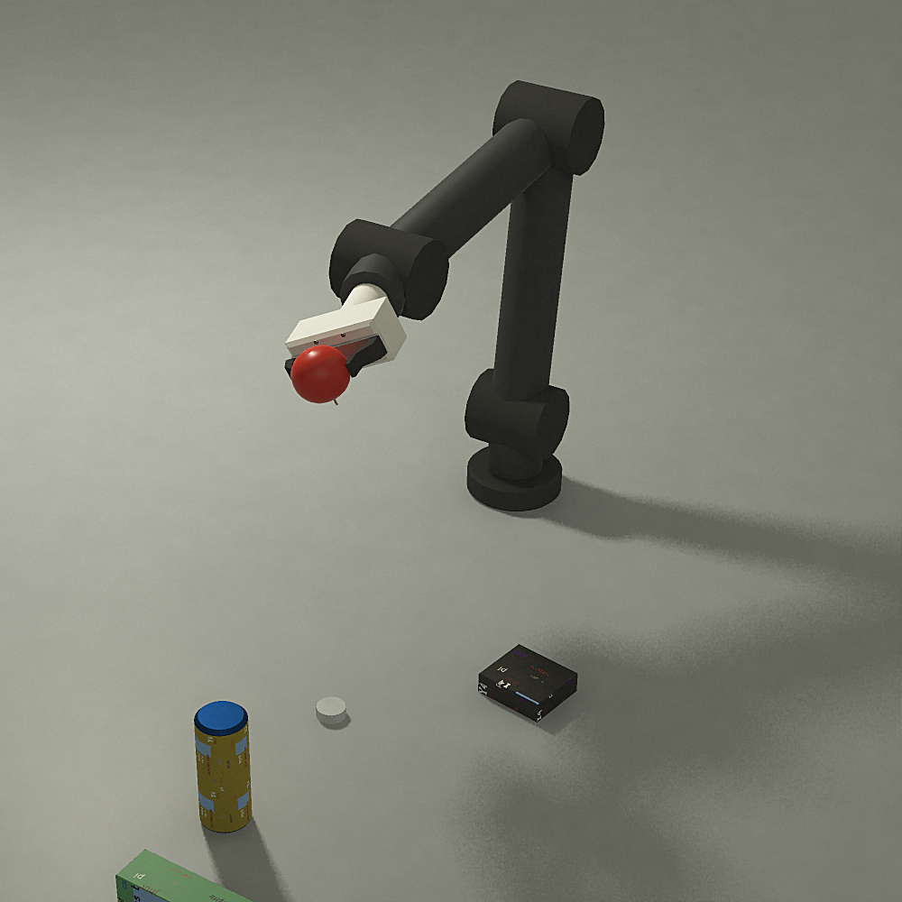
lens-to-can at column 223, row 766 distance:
1.85m
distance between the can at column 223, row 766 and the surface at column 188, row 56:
2.36m
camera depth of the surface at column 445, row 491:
2.47m
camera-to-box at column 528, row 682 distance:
2.08m
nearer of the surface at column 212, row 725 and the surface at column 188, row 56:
the surface at column 212, row 725
